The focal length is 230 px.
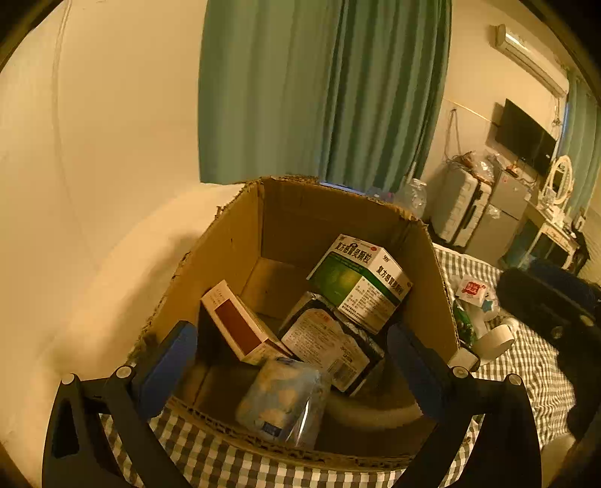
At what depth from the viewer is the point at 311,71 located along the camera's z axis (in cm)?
108.2

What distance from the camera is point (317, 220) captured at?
295mm

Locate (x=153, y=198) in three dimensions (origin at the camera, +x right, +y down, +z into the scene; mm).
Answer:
(-287, -114, 398)

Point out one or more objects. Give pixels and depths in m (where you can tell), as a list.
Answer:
- red-and-white carton (240, 327): 0.186 m
- blue flowered tissue pack (280, 405)
- green-and-white medicine box (361, 282): 0.223 m
- open cardboard box (233, 248): 0.258 m
- flat dark-edged pack (327, 345): 0.227 m

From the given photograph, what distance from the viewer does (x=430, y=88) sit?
124.0 centimetres

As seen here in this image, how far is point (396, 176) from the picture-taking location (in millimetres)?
1812

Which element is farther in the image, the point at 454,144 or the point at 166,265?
the point at 454,144

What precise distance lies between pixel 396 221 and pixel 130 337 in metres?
0.379

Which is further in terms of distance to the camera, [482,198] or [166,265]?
[482,198]

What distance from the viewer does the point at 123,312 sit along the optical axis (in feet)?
0.866

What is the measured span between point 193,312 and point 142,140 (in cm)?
33.6

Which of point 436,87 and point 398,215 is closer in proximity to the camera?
point 398,215

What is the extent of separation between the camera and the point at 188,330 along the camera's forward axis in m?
0.094

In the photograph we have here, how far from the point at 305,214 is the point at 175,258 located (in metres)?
0.230

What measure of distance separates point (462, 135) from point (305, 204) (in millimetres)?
1919

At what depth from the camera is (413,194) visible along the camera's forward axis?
52.73 inches

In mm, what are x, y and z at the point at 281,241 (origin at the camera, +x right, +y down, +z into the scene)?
(-18, -18, 332)

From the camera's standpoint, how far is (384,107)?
4.900 ft
